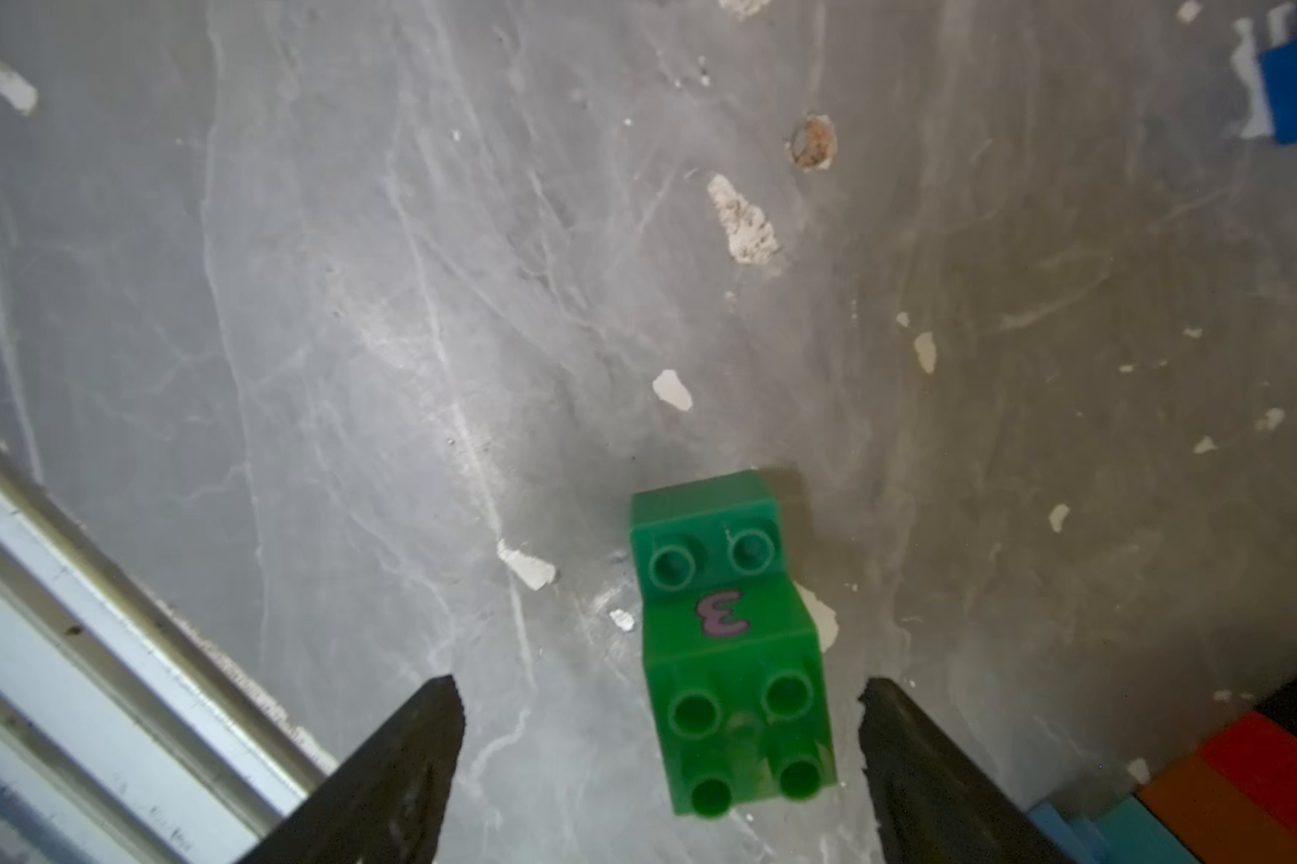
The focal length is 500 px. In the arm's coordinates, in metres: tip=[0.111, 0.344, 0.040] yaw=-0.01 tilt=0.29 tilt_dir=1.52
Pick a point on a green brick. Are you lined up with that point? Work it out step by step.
Green brick: pixel (731, 653)
Where the gripper would land: (653, 707)
Gap right in the image ≈ 0.013 m
Gap up in the image ≈ 0.013 m
Image right, in the arm's axes = (cos(yaw), sin(yaw)) = (cos(-0.01), sin(-0.01)) = (1.000, -0.010)
Image up, in the arm's axes = (-sin(yaw), cos(yaw)) = (0.010, 1.000)
Move = gap right × image right + gap up × image up = 0.013 × (1.000, -0.010) + 0.013 × (0.010, 1.000) = (0.013, 0.013) m
Target = tip + move = (0.111, 0.344) + (0.013, 0.013) = (0.124, 0.357) m
Length of the move = √(0.013² + 0.013²) = 0.018 m
Lined up (within 0.02 m)? 0.018 < 0.02, so yes
